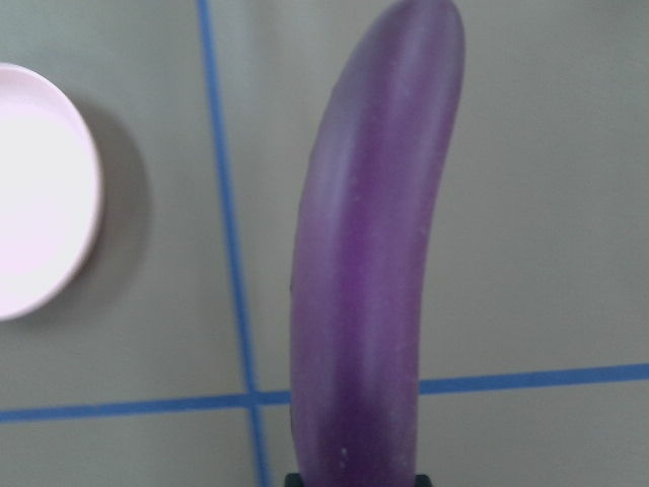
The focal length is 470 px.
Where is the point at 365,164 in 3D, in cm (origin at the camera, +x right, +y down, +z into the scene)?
(1.0, -1.9, 11.0)

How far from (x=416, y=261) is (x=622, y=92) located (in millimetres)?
287

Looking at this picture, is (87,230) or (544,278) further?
(87,230)

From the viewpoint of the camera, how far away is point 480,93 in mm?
333

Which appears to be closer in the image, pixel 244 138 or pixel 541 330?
pixel 541 330

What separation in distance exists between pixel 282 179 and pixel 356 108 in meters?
0.25

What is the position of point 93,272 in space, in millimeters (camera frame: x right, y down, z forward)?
(-189, 22, 385)

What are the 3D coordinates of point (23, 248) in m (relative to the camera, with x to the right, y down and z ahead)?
(-0.253, 0.002, 0.395)

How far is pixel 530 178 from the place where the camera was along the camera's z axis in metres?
0.33

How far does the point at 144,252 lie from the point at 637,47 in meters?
0.39

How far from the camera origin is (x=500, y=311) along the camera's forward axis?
1.086ft

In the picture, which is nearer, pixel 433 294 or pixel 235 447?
pixel 433 294

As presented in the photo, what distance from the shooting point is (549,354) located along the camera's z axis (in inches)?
12.81

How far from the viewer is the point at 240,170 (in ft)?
1.19

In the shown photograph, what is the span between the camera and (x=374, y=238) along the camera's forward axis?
11.0 cm

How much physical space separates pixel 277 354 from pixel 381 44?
0.28 m

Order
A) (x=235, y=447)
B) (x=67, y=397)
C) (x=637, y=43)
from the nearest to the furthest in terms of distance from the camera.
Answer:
1. (x=637, y=43)
2. (x=235, y=447)
3. (x=67, y=397)

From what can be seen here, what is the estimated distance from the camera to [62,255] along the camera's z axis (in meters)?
0.39

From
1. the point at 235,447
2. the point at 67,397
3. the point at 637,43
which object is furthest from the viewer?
the point at 67,397

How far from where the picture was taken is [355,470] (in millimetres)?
117

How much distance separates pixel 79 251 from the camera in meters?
0.39

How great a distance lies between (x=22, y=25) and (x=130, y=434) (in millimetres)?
358

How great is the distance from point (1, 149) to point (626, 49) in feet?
1.58
